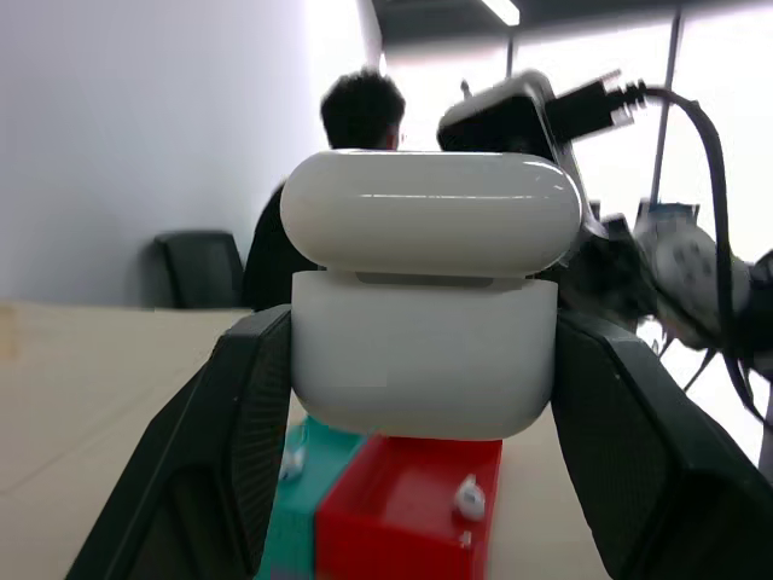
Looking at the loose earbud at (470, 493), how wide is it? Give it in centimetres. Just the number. 1.7
